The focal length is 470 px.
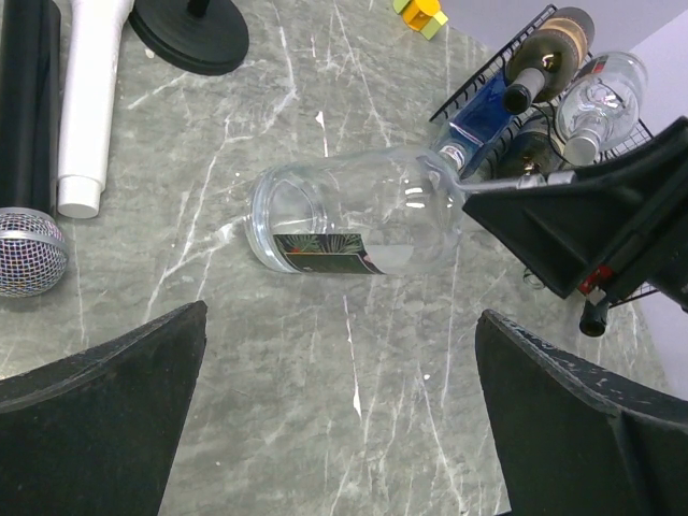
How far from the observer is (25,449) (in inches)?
2.75

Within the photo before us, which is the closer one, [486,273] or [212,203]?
[212,203]

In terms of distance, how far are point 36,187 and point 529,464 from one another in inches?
12.59

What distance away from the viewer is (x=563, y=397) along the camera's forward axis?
85 millimetres

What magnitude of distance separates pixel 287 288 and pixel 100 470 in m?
0.319

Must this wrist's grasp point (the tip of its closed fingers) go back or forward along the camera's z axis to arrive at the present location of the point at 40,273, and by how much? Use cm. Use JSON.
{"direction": "forward", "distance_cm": 12.6}

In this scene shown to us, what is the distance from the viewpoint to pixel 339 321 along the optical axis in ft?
1.395

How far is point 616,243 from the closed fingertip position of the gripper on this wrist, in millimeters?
162

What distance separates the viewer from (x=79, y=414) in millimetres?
83

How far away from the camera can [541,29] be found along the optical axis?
525 mm

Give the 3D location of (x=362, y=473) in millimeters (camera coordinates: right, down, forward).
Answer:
(16, 178, 380)

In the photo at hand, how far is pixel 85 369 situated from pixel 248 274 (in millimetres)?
303

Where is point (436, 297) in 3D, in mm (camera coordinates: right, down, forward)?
(102, 43, 507)

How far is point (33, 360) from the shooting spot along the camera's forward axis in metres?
0.291

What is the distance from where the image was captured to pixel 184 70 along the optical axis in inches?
17.29

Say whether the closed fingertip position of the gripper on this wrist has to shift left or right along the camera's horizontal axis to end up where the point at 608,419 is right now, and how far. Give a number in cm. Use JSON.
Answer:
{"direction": "right", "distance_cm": 4.2}

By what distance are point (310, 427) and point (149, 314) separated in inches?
5.95

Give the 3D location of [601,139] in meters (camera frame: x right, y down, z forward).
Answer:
(0.291, -0.134, 0.513)

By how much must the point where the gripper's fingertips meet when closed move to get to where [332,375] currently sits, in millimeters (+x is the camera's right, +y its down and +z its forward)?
(-8, 83, 251)

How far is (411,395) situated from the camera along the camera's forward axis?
436mm

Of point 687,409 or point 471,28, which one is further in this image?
point 471,28

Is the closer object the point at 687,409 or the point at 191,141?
the point at 687,409

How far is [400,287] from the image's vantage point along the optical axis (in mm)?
483

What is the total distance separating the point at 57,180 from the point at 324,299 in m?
0.225

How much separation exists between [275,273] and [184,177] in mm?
111

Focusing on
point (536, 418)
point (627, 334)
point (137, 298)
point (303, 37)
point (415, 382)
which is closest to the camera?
point (536, 418)

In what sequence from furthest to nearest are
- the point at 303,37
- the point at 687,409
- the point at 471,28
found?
the point at 471,28, the point at 303,37, the point at 687,409
